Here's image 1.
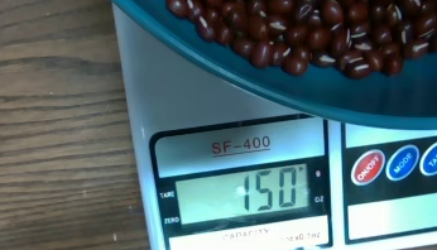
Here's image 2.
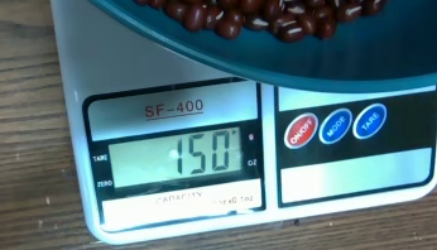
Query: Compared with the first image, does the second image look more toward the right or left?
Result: Right
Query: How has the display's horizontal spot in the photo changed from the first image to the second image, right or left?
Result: Left
